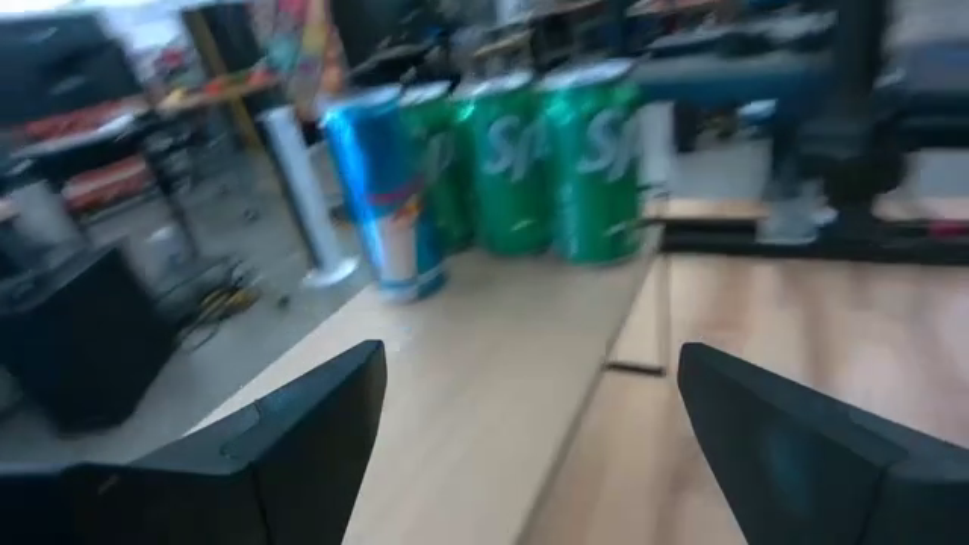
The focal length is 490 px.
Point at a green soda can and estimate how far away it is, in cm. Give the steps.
Pixel: (591, 100)
Opposite edges: (550, 167), (639, 158)
Apparent span = sqrt((639 - 550)**2 + (167 - 158)**2) = 89 px
Real span ~ 5.5 cm
Distance from the camera = focal length * real span / apparent span = 490 * 5.5 / 89 = 30.3 cm
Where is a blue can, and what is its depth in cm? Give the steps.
Pixel: (374, 153)
Opposite edges: (349, 207), (423, 185)
Apparent span = sqrt((423 - 349)**2 + (207 - 185)**2) = 77 px
Real span ~ 4.9 cm
Distance from the camera = focal length * real span / apparent span = 490 * 4.9 / 77 = 31.2 cm
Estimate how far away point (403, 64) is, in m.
4.339
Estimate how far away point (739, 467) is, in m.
0.085
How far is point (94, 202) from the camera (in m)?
4.029
